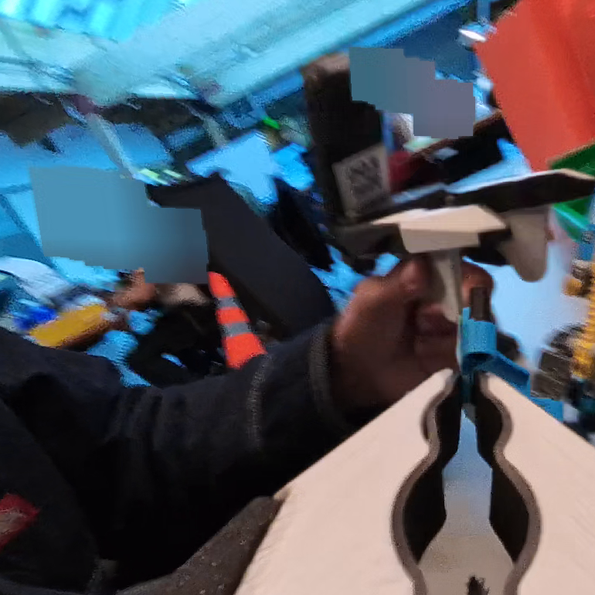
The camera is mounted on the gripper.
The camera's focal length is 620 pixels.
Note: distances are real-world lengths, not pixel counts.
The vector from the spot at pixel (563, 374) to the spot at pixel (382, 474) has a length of twenty centimetres.
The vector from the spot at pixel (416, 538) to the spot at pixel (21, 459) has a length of forty-five centimetres.
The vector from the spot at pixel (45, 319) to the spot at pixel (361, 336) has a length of four hundred eighteen centimetres.
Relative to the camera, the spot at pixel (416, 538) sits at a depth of ten centimetres.
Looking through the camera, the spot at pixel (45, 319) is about four hundred thirty-three centimetres away.
